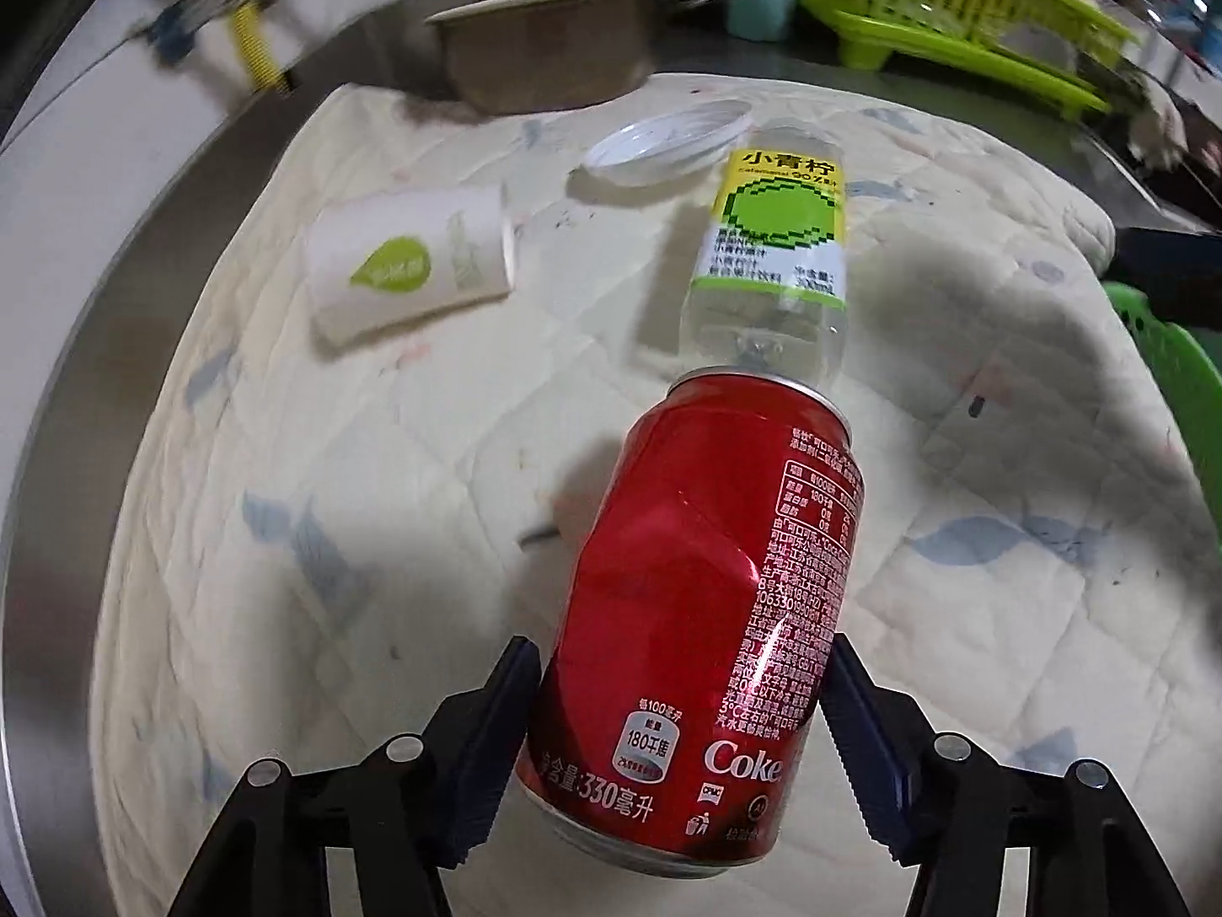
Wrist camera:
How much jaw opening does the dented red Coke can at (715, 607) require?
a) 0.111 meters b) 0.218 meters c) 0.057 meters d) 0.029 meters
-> c)
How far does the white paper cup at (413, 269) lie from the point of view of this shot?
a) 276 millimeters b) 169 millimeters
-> b)
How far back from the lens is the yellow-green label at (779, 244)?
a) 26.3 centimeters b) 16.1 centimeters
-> b)
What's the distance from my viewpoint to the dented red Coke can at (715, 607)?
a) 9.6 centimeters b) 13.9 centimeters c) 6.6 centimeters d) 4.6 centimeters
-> a)
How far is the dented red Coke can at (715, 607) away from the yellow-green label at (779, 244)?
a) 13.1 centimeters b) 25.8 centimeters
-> a)
